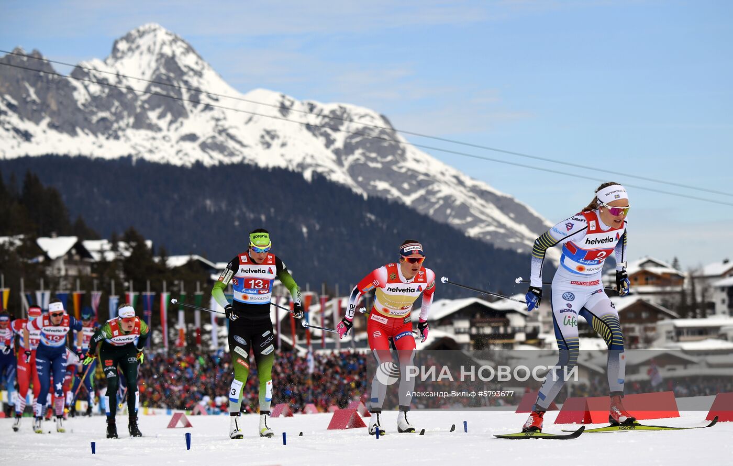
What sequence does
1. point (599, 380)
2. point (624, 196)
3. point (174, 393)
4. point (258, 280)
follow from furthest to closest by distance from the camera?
point (174, 393), point (599, 380), point (258, 280), point (624, 196)

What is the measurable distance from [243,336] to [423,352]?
2492 millimetres

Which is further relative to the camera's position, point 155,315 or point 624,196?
point 155,315

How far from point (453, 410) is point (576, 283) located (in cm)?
476

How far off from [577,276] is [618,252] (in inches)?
22.8

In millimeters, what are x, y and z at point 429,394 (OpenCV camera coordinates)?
(878, 2248, 14062)

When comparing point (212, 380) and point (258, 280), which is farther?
point (212, 380)

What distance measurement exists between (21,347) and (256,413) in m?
7.96

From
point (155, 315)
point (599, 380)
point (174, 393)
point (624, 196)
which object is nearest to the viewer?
point (624, 196)

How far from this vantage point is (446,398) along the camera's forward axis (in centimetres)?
1416

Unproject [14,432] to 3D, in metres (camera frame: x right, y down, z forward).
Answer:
(-5.61, 3.18, 16.11)

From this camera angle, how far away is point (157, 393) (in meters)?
33.5

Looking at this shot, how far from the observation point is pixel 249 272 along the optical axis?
40.8ft

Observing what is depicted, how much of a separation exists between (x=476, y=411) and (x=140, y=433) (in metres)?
4.69

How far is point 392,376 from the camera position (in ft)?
38.5

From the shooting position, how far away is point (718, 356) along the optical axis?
73.2 ft

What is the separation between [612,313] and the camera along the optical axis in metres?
10.3

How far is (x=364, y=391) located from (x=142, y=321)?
59.5 ft

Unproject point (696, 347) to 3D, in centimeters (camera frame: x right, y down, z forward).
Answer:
(1964, 681, 6009)

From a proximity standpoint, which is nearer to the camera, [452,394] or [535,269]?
[535,269]

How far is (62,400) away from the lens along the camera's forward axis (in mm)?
16594

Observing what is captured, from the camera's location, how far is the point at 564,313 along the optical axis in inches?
407

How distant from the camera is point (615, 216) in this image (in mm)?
10203
